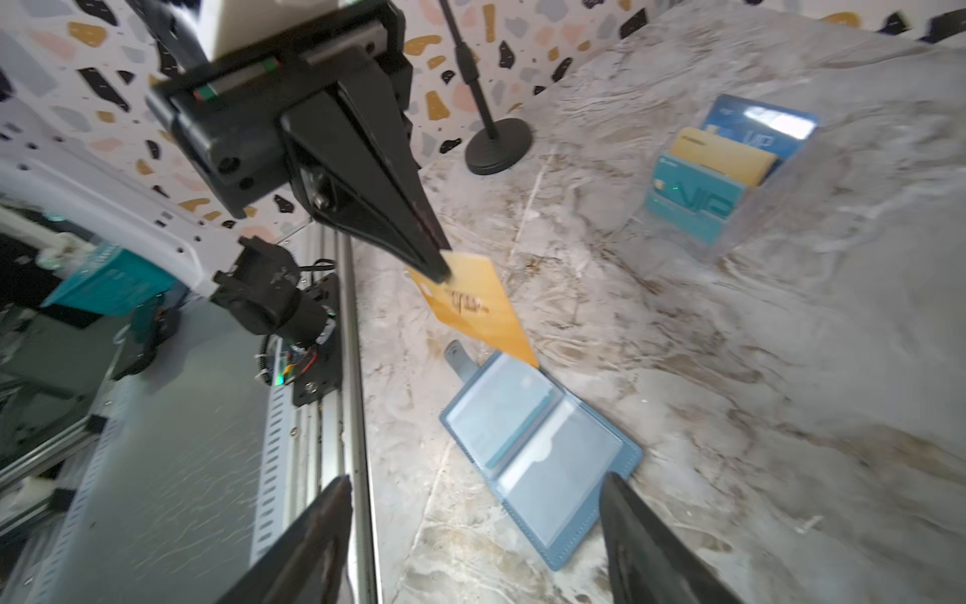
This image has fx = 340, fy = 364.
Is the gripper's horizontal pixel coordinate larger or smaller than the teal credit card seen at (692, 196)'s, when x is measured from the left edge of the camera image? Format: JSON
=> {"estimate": "smaller"}
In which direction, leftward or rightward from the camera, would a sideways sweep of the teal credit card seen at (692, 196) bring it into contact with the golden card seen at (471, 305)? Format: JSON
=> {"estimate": "leftward"}
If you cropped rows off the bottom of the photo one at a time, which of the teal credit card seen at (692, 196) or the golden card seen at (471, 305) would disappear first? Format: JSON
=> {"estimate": "the golden card"}
